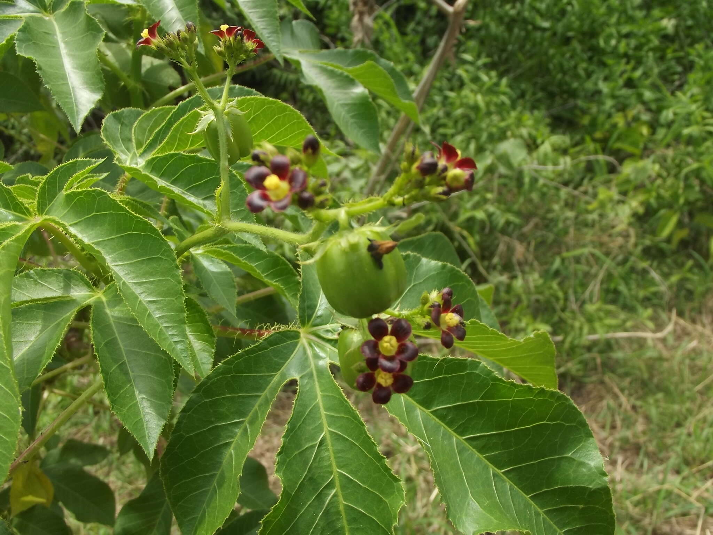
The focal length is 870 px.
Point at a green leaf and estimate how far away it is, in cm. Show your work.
Location: (132, 263)
Opposite edges: (79, 192), (193, 370)
Span in the image = √((193 - 79)² + (370 - 192)²) = 211 px
True span ≈ 3.1 cm
Distance from the camera = focal length · true span / span in the image = 870 · 3.1 / 211 = 12.8 cm
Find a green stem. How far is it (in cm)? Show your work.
Location: (55, 425)
Opposite edges: (10, 471), (101, 380)
Span in the image = √((101 - 10)² + (471 - 380)²) = 129 px
True span ≈ 2.2 cm
Distance from the camera = focal length · true span / span in the image = 870 · 2.2 / 129 = 14.8 cm
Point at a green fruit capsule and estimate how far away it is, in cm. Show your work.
Location: (361, 272)
Opposite edges: (334, 234), (386, 308)
Span in the image = √((386 - 334)² + (308 - 234)²) = 90 px
True span ≈ 1.2 cm
Distance from the camera = focal length · true span / span in the image = 870 · 1.2 / 90 = 11.6 cm
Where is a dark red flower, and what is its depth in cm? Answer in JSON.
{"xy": [448, 319], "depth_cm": 13.4}
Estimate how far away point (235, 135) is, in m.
0.145
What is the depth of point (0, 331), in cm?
11.8
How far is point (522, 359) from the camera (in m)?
0.166
